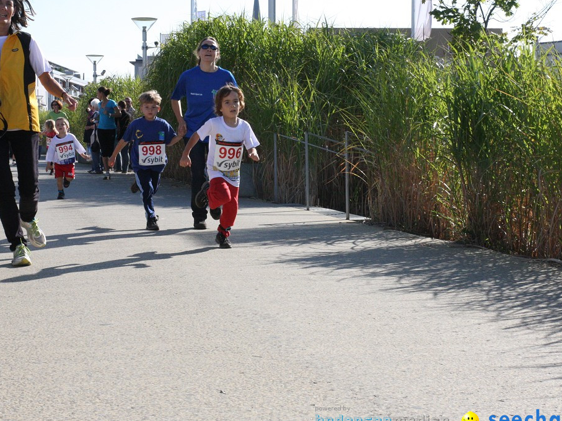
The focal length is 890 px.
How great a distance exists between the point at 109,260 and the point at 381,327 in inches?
118

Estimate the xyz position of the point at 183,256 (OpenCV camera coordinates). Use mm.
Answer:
(-781, 366, 7095)

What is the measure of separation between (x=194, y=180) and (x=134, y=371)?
539 centimetres

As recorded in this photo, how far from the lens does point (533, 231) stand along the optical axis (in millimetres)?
6831

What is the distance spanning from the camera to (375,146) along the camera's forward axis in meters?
9.25

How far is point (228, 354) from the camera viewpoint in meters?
3.99

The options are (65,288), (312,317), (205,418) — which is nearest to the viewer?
(205,418)

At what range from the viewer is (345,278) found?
597 centimetres

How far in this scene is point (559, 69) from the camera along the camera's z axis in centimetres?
672

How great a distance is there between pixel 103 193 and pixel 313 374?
36.2 feet

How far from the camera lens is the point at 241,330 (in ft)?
14.6

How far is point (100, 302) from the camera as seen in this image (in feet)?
17.0

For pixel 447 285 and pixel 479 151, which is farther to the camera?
pixel 479 151

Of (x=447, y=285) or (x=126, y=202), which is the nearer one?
(x=447, y=285)

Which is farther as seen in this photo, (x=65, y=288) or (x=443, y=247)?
(x=443, y=247)

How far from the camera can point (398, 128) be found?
8.78m

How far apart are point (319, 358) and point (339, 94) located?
385 inches

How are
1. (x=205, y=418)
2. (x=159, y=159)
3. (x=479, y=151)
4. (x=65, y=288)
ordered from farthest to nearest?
(x=159, y=159) > (x=479, y=151) > (x=65, y=288) > (x=205, y=418)

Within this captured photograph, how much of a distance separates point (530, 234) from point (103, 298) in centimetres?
341

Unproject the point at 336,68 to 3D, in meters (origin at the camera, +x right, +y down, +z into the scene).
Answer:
(0.84, -2.16, 13.45)

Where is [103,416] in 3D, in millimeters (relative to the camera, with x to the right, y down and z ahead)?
(-633, 736, 3142)

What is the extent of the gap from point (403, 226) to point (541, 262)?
2.58 meters

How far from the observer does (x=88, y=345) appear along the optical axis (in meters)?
4.16
